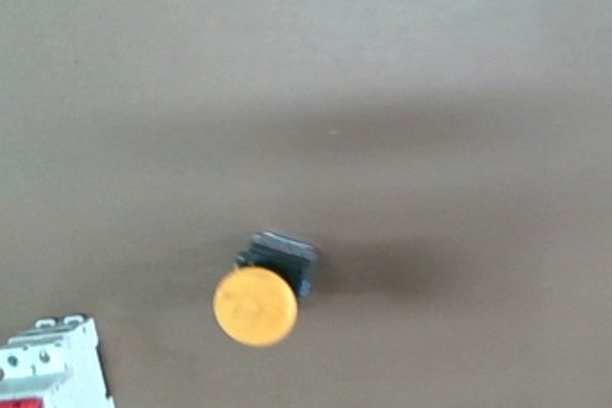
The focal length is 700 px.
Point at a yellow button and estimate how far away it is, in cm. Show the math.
Location: (255, 301)
Endpoints: (225, 276), (285, 336)
Size in pixels = √((285 − 225)² + (336 − 276)²) = 85 px
Actual size ≈ 4.0 cm
Distance from the camera = focal length × actual size / size in pixels = 700 × 4.0 / 85 = 32.9 cm
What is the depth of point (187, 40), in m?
0.379
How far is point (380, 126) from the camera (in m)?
0.391
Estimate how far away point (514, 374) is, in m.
0.425
